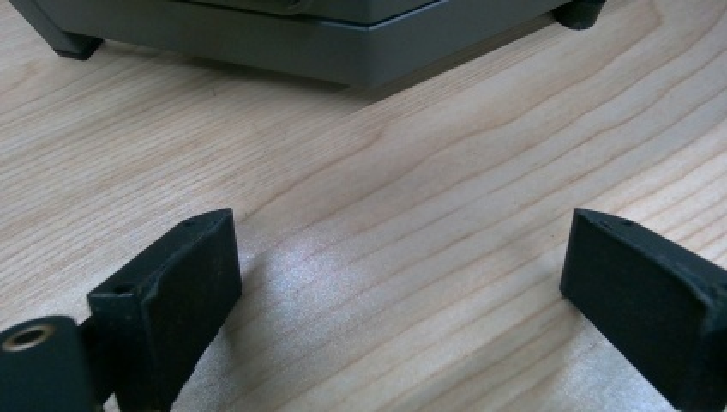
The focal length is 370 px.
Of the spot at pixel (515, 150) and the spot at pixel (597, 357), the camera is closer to the spot at pixel (597, 357).
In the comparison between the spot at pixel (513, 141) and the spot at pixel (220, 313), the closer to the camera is the spot at pixel (220, 313).
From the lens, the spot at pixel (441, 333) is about 13 cm away.
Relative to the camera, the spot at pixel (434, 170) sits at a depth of 16 cm.
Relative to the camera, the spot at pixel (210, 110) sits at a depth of 18 cm.
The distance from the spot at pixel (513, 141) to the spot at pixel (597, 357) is 9 cm.
